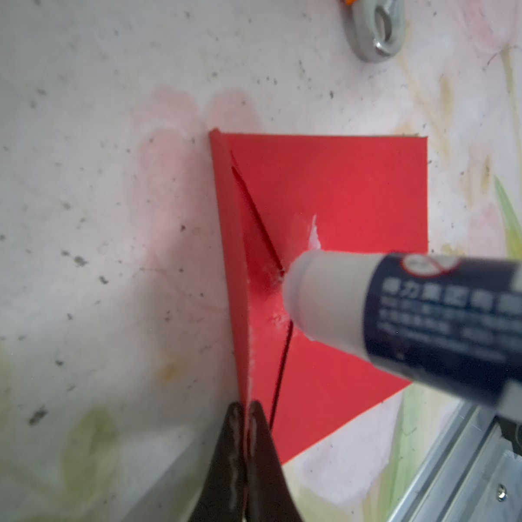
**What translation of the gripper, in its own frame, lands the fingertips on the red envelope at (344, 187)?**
right 3.9cm, up 5.8cm, forward 5.2cm

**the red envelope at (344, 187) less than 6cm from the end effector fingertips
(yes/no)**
no

